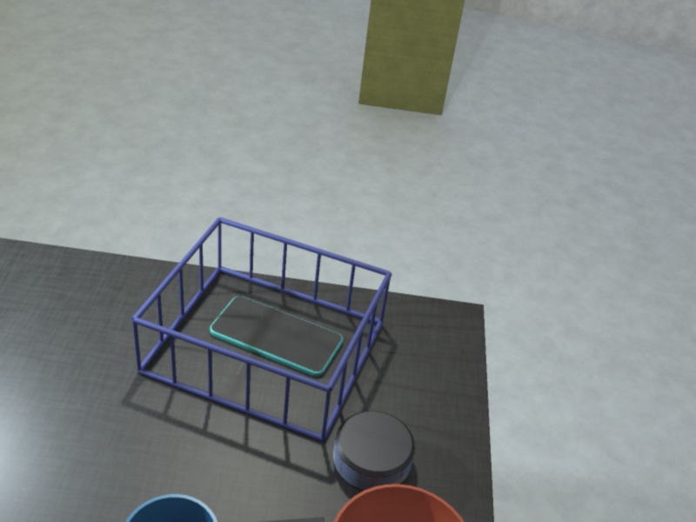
the phone at pixel (277, 336) distance to camera = 99.5 centimeters.
depth of the can at pixel (373, 450) = 84.8 centimeters.
Distance (the point at (226, 197), the phone at pixel (277, 336)) = 166.1 centimeters.
